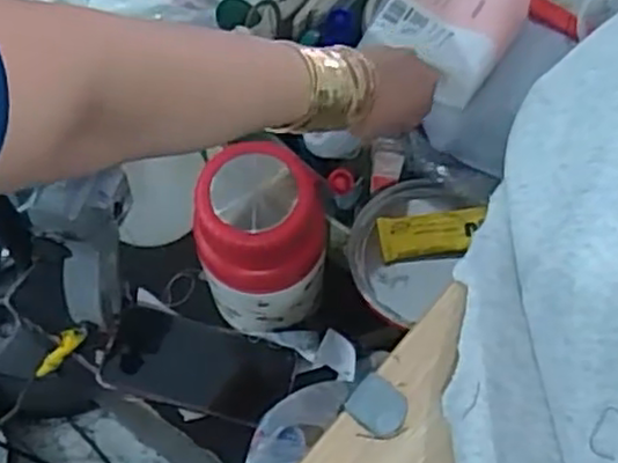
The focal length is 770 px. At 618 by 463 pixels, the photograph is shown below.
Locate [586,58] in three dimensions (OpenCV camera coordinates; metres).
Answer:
(0.130, -0.080, 0.366)

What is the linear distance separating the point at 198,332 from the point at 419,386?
55.6 cm

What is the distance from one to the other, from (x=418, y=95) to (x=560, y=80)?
0.627 feet

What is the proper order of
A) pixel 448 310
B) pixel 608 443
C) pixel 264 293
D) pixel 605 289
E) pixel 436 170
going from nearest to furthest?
1. pixel 608 443
2. pixel 605 289
3. pixel 448 310
4. pixel 264 293
5. pixel 436 170

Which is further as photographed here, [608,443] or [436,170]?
[436,170]

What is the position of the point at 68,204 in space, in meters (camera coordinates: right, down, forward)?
(-0.163, -0.017, 0.537)

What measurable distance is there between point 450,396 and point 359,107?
25.6cm

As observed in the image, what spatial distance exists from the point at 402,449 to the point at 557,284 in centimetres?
9.0

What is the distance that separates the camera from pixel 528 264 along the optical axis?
0.319 m

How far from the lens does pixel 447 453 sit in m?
0.301

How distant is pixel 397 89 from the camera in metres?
0.541

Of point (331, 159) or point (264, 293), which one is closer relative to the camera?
point (264, 293)

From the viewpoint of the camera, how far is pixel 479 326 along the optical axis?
32.3 centimetres

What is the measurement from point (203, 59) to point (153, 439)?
0.803m

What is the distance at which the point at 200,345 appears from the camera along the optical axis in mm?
847

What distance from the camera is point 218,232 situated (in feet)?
1.729

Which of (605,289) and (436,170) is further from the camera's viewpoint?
(436,170)

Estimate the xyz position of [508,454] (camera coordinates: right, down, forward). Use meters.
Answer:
(0.080, 0.089, 0.299)

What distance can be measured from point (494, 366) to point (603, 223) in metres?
0.071

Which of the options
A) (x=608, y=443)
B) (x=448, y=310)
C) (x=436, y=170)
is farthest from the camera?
(x=436, y=170)

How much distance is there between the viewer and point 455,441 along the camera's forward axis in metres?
0.295

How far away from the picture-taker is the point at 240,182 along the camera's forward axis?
1.792 ft

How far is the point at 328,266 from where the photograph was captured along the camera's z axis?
0.728m
